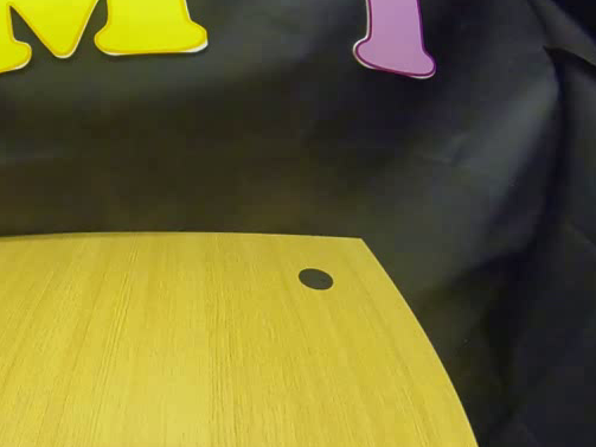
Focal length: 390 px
<question>The wooden table seen at <141, 347> or the point at <215, 183>: which one is farther away from the camera?</question>
<answer>Farther: the point at <215, 183></answer>
<question>Depth check: which is nearer the camera, the point at <261, 294> or the point at <424, 224>?</question>
<answer>The point at <261, 294>.</answer>
<question>What depth does the camera see the point at <203, 319> at, in inches?</question>
<answer>Looks like 17.4 inches.</answer>
<question>Next: depth of the point at <143, 187> minus depth of the point at <18, 279>. [inches]</question>
<answer>4.6 inches more distance.</answer>
